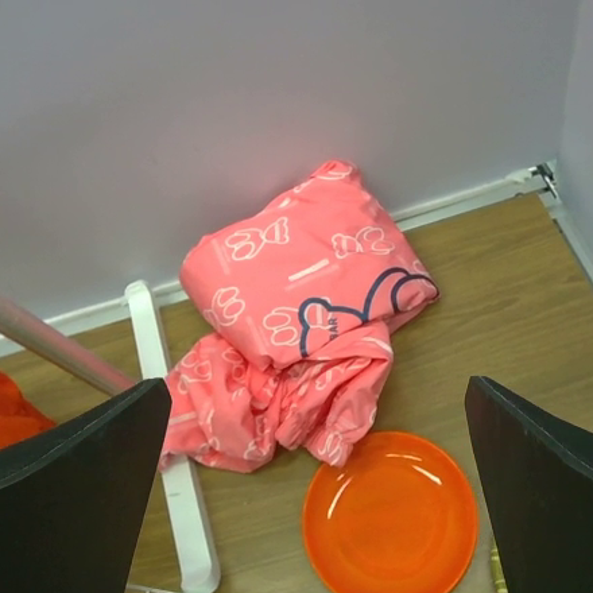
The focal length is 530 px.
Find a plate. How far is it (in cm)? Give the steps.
Pixel: (390, 520)
Opposite edges: (319, 574), (466, 475)
Span in pixels = sqrt((466 - 319)^2 + (574 - 475)^2) = 177 px
Actual span: about 15.0 cm
Distance = focal length * actual span / span in pixels = 530 * 15.0 / 177 = 44.9 cm
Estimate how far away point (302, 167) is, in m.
0.58
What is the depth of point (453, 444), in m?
0.49
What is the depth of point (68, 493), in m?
0.10
